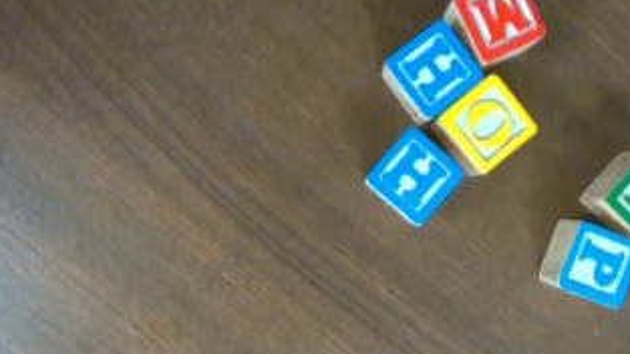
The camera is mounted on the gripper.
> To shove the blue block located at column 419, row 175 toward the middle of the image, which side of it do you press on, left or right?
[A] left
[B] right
B
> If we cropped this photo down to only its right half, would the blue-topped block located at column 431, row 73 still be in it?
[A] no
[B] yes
B
